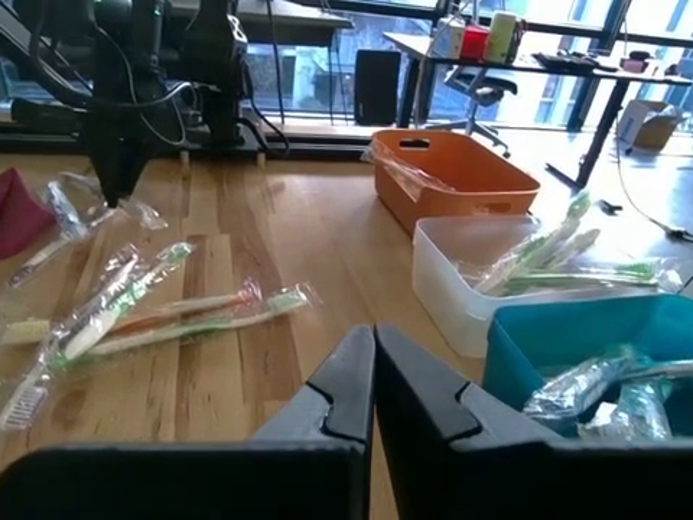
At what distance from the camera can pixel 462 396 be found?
7.0 cm

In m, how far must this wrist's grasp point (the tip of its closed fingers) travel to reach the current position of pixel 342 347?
0.02

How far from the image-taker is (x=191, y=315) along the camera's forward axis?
1.239 ft

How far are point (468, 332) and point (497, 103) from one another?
3.44 metres

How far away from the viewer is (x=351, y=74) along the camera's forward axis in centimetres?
347.1

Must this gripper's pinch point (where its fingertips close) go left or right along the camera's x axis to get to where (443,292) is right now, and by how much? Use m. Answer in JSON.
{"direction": "right", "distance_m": 0.073}

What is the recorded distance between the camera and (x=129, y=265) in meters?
0.41

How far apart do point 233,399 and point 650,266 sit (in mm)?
338

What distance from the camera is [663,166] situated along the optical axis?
149.15 inches

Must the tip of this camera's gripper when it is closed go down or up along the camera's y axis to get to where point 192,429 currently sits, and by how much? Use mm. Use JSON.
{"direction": "down", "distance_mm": 87}

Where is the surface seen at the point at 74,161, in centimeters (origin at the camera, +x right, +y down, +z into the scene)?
(-35.9, -13.0, 60.3)

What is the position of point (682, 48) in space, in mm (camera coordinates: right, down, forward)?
(2845, -1796, 4010)

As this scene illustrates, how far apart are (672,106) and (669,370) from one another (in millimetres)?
4304

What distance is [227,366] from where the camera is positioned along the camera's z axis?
337 mm

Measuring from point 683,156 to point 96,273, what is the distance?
4.86 m

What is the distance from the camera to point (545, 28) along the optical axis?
3.51 meters

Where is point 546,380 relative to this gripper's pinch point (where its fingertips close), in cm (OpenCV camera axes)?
(10.9, 5.2, 16.6)

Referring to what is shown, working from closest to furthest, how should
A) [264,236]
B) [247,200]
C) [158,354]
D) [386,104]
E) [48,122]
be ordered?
[158,354] < [48,122] < [264,236] < [247,200] < [386,104]

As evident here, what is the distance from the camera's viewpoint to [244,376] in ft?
1.08

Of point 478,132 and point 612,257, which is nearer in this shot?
point 612,257

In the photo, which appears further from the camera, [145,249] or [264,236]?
[264,236]

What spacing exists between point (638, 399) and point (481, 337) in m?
0.11

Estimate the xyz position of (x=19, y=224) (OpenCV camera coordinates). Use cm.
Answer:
(-30.6, -3.3, 42.6)

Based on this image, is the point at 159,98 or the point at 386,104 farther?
the point at 386,104

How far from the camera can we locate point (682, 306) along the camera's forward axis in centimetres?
37.0

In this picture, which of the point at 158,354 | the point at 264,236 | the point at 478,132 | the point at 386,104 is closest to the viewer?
the point at 158,354

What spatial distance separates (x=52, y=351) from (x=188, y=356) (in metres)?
0.09
